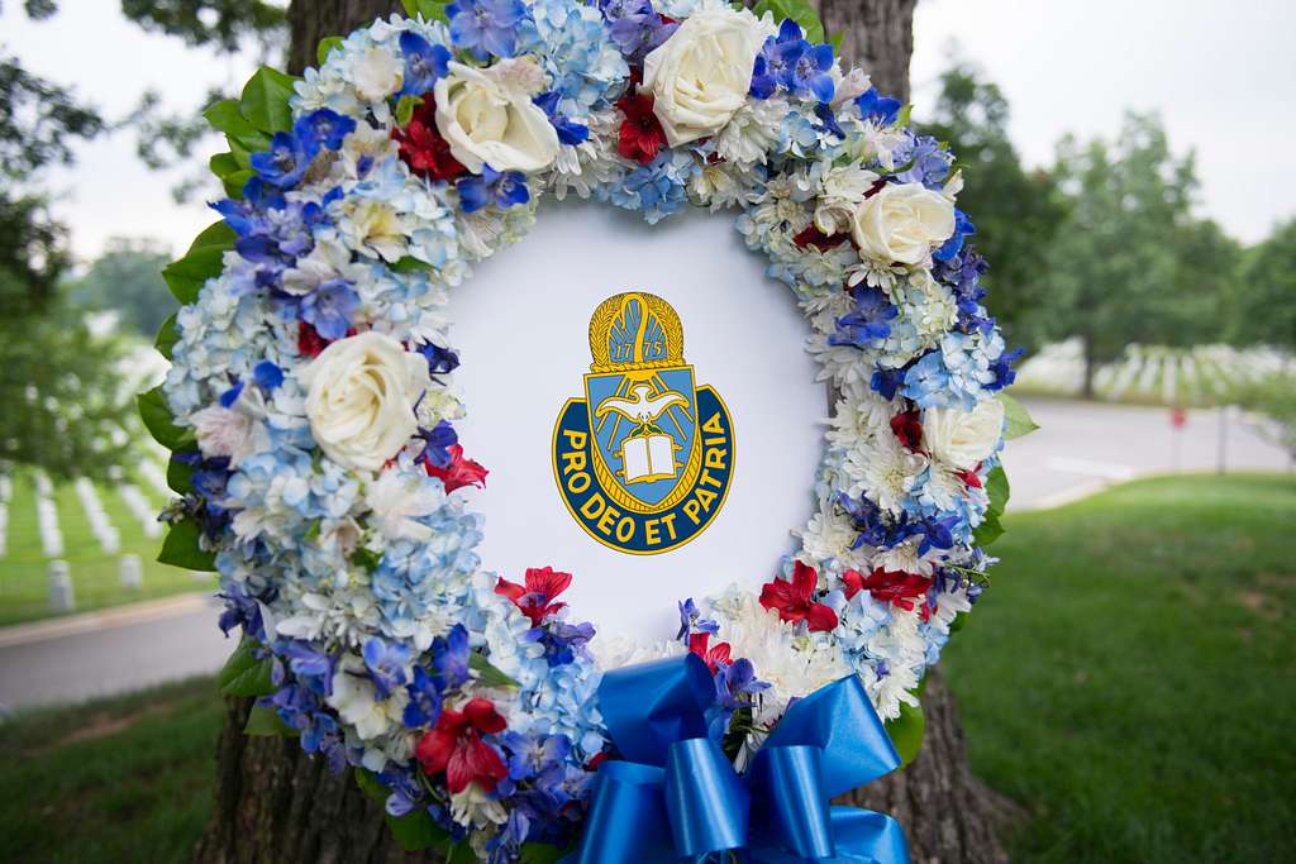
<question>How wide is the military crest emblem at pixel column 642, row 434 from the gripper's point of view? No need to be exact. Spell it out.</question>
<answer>twelve centimetres</answer>
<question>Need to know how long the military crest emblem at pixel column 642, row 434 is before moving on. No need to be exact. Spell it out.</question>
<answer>eighteen centimetres</answer>
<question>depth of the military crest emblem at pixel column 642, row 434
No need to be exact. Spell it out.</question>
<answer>eighty-three centimetres</answer>
